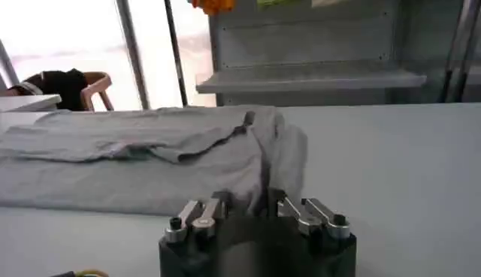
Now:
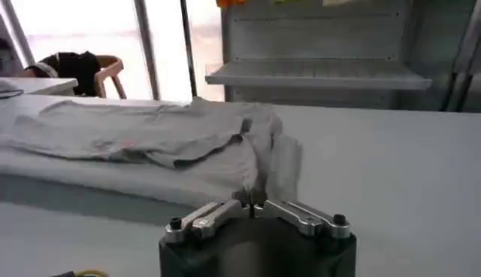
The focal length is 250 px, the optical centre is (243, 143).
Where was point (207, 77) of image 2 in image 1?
[197, 87]
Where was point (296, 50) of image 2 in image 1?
[286, 55]
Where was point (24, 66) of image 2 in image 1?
[8, 86]
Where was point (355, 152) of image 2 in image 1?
[365, 150]
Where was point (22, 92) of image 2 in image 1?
[1, 110]
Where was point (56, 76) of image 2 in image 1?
[40, 94]
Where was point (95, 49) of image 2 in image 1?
[82, 66]
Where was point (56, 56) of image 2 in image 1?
[41, 75]
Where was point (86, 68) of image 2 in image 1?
[72, 85]
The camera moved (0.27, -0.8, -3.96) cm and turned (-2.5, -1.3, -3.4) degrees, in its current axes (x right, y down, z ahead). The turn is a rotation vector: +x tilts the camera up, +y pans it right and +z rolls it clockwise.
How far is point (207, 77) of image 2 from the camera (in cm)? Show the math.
Same point in image 1: (197, 87)
Lens distortion: small
Without the rotation = (197, 87) rotated by (2.5, 1.3, 3.4) degrees = (206, 73)
Disparity in y = 73 - 77 = -4 px, too small to triangulate
Depth by eye ~ 114.1 cm
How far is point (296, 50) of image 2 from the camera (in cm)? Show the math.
Same point in image 1: (286, 55)
Lens distortion: small
Without the rotation = (286, 55) rotated by (2.5, 1.3, 3.4) degrees = (298, 45)
Disparity in y = 45 - 50 = -5 px, too small to triangulate
Depth by eye ~ 133.0 cm
